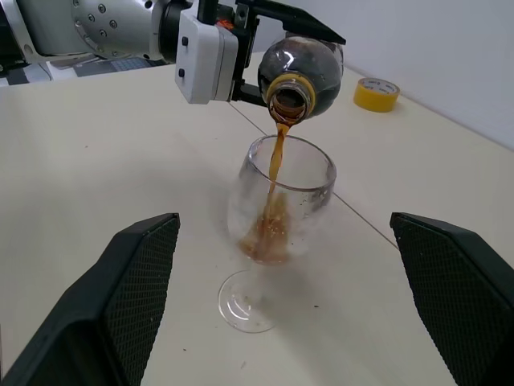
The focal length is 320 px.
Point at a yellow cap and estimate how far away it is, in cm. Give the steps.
Position in the image: (375, 94)
Edges: (355, 89), (395, 100)
Span in pixels = sqrt((395 - 355)^2 + (100 - 89)^2) = 41 px
Physical span: about 7.9 cm
Distance from the camera = focal length * physical span / span in pixels = 320 * 7.9 / 41 = 61.7 cm
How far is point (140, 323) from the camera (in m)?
0.070
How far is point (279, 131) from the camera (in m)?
0.193
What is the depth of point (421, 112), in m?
0.638
